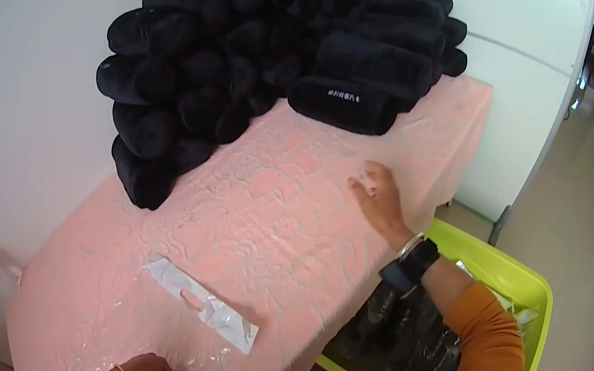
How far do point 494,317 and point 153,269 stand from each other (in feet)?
1.93

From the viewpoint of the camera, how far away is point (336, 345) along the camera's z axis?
0.85m

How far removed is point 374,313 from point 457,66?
877mm

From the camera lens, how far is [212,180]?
25.81 inches

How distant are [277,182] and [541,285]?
844 mm

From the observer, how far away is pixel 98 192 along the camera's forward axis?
72.3cm

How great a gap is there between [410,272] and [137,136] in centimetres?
57.8

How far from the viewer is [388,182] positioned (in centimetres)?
43.4

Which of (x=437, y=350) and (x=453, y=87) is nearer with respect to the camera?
(x=437, y=350)

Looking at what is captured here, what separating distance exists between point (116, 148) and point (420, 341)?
3.394 ft

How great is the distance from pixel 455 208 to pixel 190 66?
53.58 inches

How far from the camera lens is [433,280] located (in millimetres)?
337

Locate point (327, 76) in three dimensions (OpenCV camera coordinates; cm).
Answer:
(7.6, -29.2, 70.7)

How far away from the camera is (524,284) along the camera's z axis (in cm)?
63.3

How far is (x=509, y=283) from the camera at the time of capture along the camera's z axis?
0.70 metres

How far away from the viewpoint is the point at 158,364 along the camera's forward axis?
0.32m

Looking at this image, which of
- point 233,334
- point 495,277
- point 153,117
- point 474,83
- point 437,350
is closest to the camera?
point 233,334

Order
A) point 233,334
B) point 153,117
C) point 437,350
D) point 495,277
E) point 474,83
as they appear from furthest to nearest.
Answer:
point 474,83
point 495,277
point 437,350
point 153,117
point 233,334

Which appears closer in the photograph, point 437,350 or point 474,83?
point 437,350

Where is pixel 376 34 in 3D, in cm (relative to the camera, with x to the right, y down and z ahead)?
(21.6, -44.0, 70.0)

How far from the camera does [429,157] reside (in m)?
0.60

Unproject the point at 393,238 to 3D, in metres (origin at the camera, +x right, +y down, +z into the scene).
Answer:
(0.141, 0.076, 0.390)

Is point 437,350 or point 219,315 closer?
point 219,315
